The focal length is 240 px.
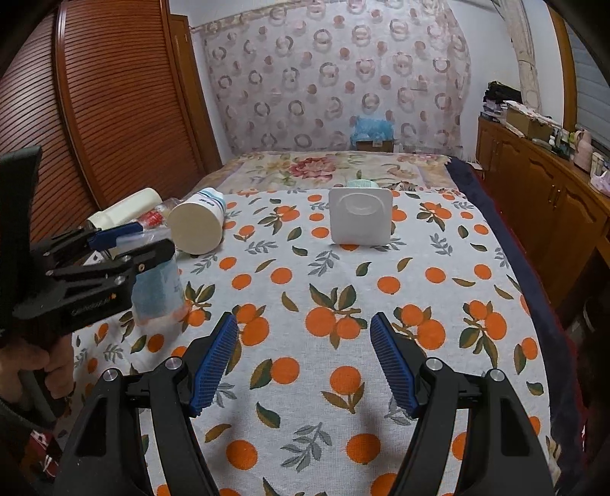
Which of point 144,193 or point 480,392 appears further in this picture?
point 144,193

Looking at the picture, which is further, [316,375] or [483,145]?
[483,145]

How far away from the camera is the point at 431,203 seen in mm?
290

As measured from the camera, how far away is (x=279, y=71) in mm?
1548

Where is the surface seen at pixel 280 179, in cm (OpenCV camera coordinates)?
(-11.7, -37.7, 110.3)

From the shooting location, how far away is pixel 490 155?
4.329ft

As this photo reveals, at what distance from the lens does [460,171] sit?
963 mm

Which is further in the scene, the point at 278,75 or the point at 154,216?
the point at 278,75

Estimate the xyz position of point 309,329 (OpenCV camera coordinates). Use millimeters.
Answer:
(4, 56, 178)

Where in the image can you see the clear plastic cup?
(158, 290)

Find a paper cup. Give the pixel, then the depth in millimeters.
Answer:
[196,226], 253 millimeters

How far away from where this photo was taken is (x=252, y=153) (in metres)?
1.396

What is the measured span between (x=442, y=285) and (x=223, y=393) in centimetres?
20.4

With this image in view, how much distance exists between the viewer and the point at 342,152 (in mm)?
1305

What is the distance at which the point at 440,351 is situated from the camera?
14.2 cm

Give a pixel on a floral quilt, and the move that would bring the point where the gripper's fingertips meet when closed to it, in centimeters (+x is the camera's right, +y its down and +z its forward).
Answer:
(324, 168), offset (10.3, -48.9, 101.2)

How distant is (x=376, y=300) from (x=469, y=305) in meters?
0.087

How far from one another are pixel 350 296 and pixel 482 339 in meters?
0.122

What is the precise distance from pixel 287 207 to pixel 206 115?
2.127m

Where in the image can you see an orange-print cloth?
[343,304]

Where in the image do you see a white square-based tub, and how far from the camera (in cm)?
(360, 219), 22.9 cm

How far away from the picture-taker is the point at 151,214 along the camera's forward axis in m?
0.273
